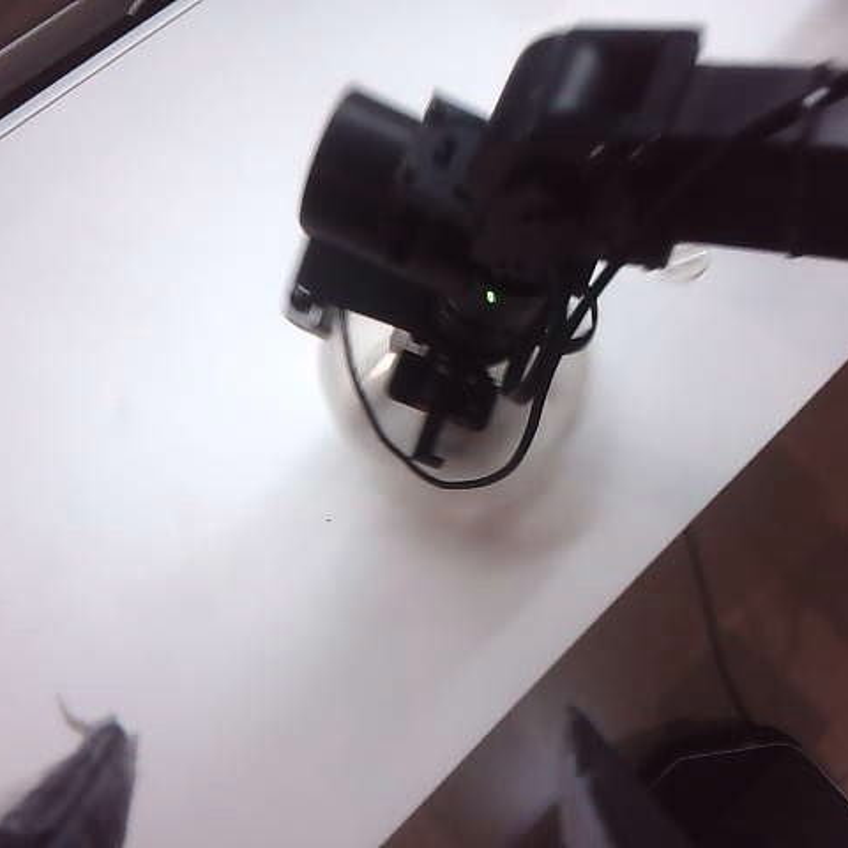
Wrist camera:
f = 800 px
The box located at x=566, y=416 sideways from the fingers: how far? Give it in centimeters. Answer: right: 10.0 cm
Tool tip moves 70 cm along its heading. Still short of the box located at x=566, y=416 afterwards? Answer: nope
